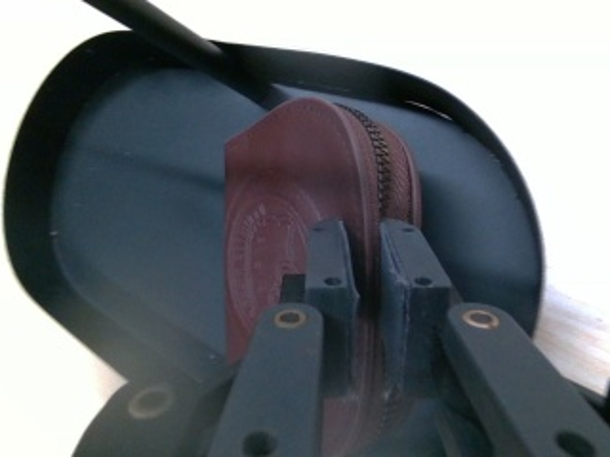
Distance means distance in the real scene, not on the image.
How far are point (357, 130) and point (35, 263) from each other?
234mm

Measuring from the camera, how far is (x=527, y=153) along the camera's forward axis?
0.467 feet

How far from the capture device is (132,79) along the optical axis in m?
0.253

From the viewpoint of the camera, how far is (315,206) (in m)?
0.115

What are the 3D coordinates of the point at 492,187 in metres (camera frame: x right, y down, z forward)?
(0.066, -0.014, 0.142)

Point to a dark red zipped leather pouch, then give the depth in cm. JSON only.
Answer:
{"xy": [302, 181], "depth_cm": 11.8}

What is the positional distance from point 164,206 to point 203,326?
68 millimetres

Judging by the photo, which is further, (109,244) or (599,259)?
(109,244)

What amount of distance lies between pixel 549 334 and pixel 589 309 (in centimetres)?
1.4

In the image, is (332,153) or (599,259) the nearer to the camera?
(332,153)

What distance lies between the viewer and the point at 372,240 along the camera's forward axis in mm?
101

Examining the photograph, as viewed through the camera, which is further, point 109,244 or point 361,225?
point 109,244

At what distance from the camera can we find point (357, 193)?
0.101 meters

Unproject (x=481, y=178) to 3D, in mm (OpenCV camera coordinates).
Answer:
(63, -18, 144)

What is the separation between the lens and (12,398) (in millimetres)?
266

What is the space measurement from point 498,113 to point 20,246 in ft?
0.879

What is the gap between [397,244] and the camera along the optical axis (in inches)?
3.55

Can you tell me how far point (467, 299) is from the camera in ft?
0.464
